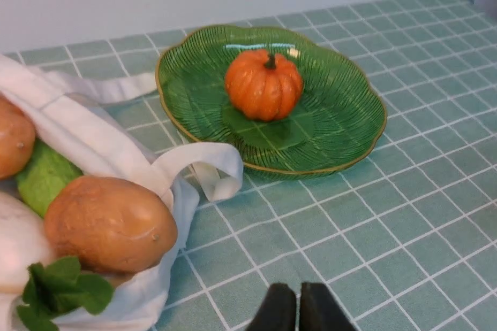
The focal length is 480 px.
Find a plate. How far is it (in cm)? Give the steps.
Position in the image: (307, 145)
Opposite edges: (166, 50), (371, 150)
Size in pixels = √((371 − 166)² + (150 − 50)²) = 228 px
True size ≈ 24.1 cm
Depth = focal length × true size ÷ size in pixels = 480 × 24.1 ÷ 228 = 50.7 cm
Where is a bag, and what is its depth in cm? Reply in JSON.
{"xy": [60, 99], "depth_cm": 37.2}
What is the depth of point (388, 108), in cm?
61.4
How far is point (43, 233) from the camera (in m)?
0.320
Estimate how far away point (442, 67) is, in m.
0.715
